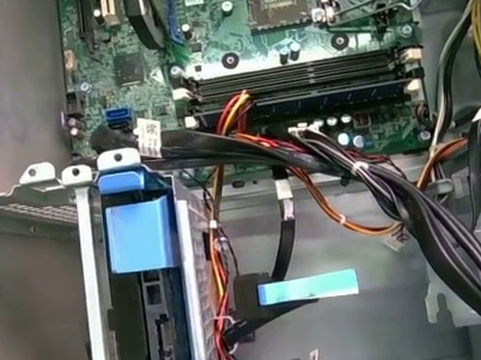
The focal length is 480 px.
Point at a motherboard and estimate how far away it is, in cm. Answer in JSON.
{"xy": [178, 23], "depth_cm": 33.2}
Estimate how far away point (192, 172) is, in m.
0.284
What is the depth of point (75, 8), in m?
0.343
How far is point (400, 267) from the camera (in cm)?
32.0
